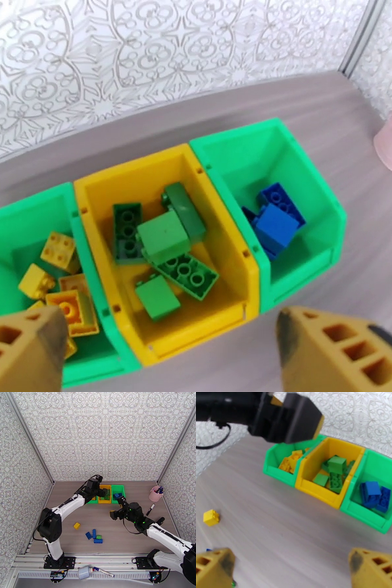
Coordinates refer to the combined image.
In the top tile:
how much to nudge the hand left or right for the yellow bin at (x=134, y=163)
Use centimeters. Use signs: + is right.
-3.1

Along the approach direction, how far must the gripper still advance to reach the yellow bin at (x=134, y=163)? Use centimeters.
18.4

